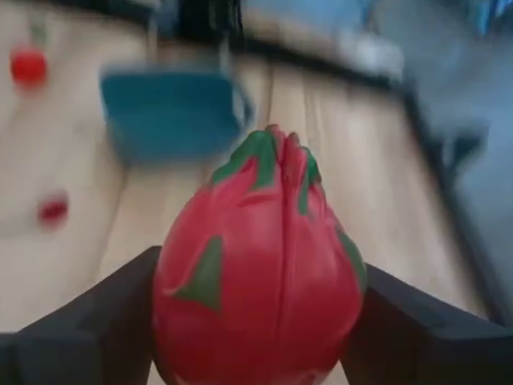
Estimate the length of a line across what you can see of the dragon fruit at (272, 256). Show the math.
True span ≈ 4.6 cm
Edge pixels: (160, 256), (361, 256)
Span in pixels = 361 - 160 = 201 px
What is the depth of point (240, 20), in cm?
54.7
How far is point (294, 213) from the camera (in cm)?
7.3
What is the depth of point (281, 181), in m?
0.08
